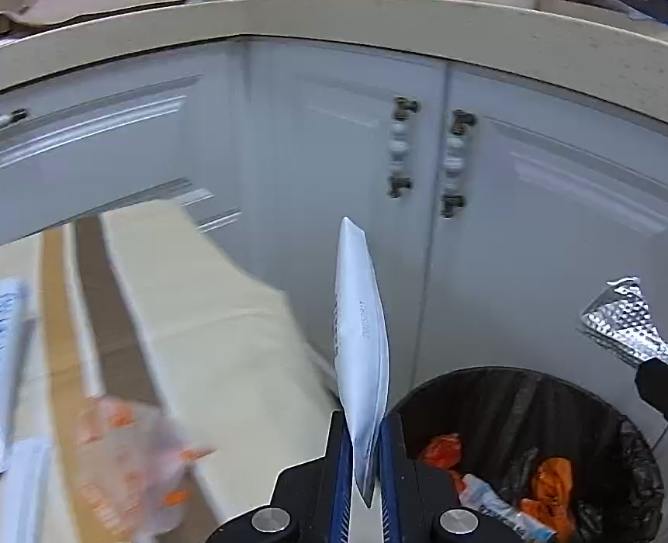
Input: From the camera's point of view, is the striped tablecloth at (x=150, y=307) or the white strip at (x=22, y=517) farther away?
Output: The striped tablecloth
Input: Of the two, the foil at (x=623, y=315) and the beige counter at (x=444, y=28), which one is farther back?
Output: The beige counter
Input: Given the black trash bin at (x=631, y=435) and the flat white packet at (x=361, y=346), return the one farther from the camera.
Output: The black trash bin
